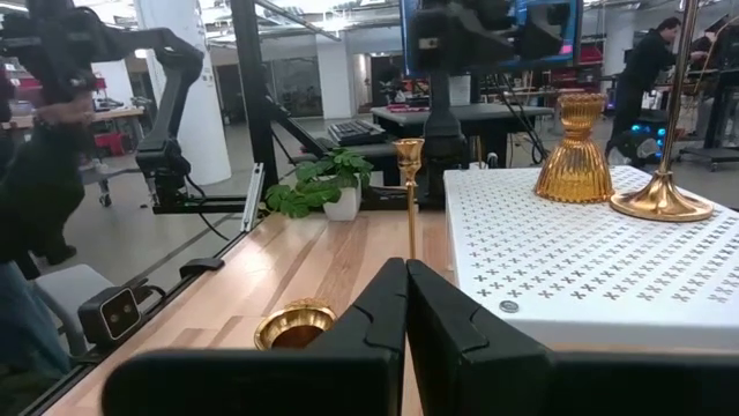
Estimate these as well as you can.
Q: From the fingertips, how far forward (along the gripper axis) is the ribbed gold holder @ (573, 180)?
A: 8.8 in
Q: what sideways move puts the gripper in line with the ribbed gold holder @ (573, 180)?
A: Right by 6.7 in
